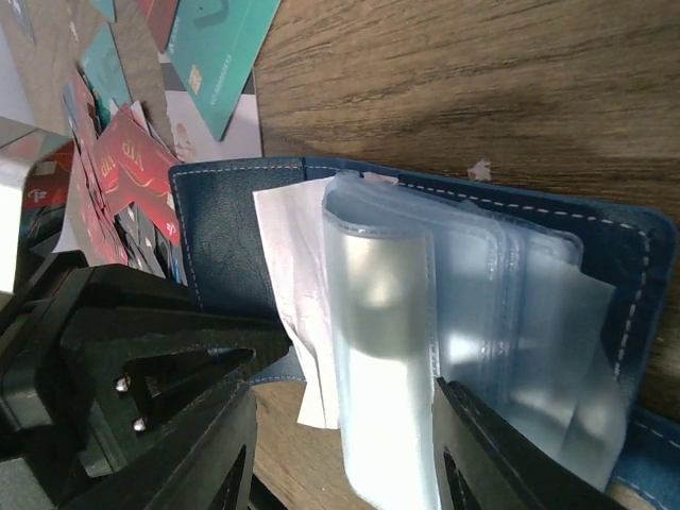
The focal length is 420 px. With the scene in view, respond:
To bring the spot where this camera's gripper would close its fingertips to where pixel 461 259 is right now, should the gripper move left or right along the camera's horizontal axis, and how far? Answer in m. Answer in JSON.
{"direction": "right", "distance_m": 0.024}

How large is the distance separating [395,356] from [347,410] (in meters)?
0.031

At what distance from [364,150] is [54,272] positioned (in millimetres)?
146

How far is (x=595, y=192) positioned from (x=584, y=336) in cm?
2.7

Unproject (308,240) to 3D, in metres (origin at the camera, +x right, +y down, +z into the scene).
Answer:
(-0.009, -0.005, 0.131)

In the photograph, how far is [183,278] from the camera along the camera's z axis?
10.60 inches

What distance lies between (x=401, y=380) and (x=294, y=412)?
0.129 meters

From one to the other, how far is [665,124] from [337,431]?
16.5 centimetres

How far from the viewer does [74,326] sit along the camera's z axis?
13.6cm

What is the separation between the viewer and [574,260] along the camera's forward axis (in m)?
0.076

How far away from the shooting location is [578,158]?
78mm

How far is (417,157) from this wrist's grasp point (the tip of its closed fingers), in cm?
6.3

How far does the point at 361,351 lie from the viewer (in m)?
0.104

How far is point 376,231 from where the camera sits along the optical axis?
0.292 feet

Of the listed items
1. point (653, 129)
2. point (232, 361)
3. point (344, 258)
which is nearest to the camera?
point (653, 129)

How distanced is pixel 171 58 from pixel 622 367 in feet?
0.677

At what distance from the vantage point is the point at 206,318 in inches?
6.28

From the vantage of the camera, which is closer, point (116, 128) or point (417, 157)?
point (417, 157)

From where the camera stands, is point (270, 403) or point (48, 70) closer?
point (270, 403)

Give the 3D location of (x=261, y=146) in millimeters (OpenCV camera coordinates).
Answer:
(-29, -42, 160)

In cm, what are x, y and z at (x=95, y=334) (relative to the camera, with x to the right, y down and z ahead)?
(-8.0, 2.6, 13.5)

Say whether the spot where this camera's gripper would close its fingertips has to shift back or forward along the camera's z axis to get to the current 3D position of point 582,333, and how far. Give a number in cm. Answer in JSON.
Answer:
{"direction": "back", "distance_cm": 1.8}

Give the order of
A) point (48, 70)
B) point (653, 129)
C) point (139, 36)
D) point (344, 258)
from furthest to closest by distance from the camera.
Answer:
point (48, 70) → point (139, 36) → point (344, 258) → point (653, 129)

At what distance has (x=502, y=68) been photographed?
0.084 meters

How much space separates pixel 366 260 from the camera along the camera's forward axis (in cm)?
9.0

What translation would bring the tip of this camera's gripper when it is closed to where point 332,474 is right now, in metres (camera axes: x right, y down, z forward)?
(-0.004, 0.075, 0.110)

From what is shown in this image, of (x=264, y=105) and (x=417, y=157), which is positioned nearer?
(x=417, y=157)
